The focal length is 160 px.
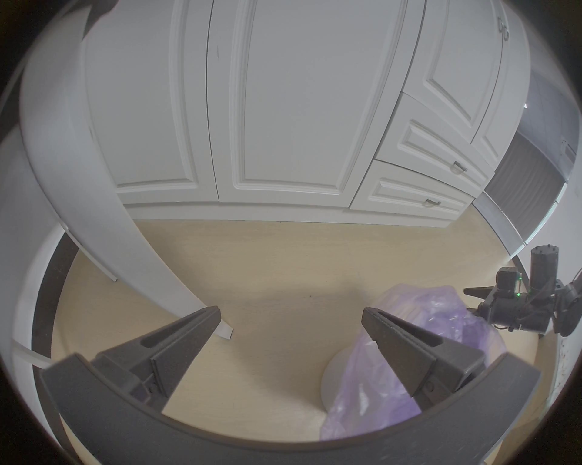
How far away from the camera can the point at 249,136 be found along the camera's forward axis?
299mm

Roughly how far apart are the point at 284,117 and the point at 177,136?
237 mm

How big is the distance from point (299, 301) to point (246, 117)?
1.397 ft

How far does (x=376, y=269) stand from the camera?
460 mm

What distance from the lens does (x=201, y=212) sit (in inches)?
17.87

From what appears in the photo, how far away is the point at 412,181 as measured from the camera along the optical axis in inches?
16.80

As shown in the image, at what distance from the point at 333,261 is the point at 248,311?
277 millimetres

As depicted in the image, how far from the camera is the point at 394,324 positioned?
0.062 metres

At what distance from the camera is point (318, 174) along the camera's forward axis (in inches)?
15.57

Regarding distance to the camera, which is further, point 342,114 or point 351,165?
point 351,165

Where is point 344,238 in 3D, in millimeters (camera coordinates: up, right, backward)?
(-16, 187, -529)

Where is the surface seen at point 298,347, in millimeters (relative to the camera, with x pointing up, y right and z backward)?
(-245, 17, -292)

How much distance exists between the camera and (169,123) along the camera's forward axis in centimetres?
23.7

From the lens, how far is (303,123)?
0.290 meters

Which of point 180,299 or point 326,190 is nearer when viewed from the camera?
point 180,299

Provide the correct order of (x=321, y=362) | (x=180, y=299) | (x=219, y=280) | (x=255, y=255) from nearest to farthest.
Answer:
(x=180, y=299)
(x=321, y=362)
(x=219, y=280)
(x=255, y=255)

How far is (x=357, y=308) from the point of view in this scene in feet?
1.214

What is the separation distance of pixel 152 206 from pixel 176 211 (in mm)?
85

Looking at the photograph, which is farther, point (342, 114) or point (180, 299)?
point (342, 114)

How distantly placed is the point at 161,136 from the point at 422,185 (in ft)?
2.553

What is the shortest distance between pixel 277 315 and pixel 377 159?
47.0cm

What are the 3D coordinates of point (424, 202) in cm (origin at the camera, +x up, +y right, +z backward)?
(12.6, 54.5, -51.0)

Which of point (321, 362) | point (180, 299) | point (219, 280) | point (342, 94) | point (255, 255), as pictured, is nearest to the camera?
point (180, 299)
